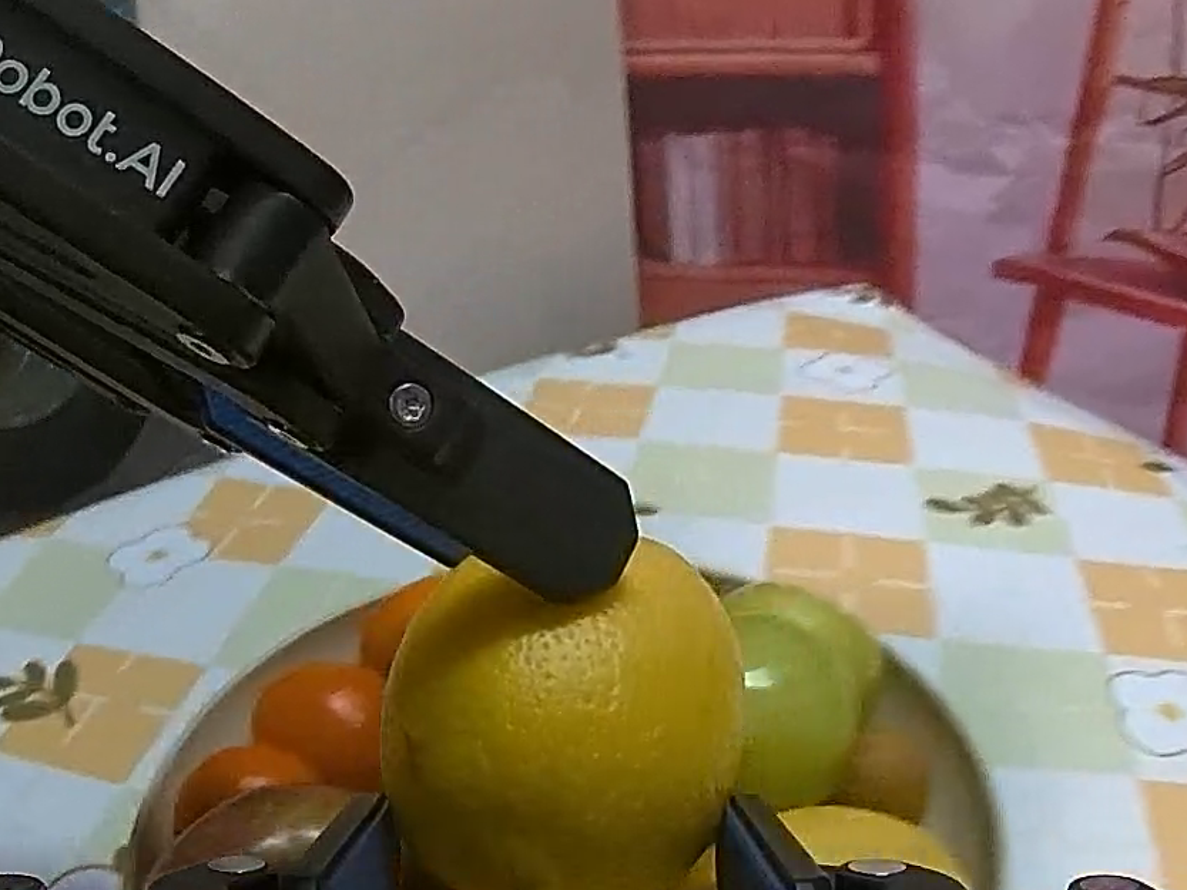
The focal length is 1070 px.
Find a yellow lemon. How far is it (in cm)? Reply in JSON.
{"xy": [563, 752], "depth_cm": 12.2}
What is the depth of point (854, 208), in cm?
72.4
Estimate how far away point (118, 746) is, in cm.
29.3
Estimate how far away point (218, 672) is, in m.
0.32
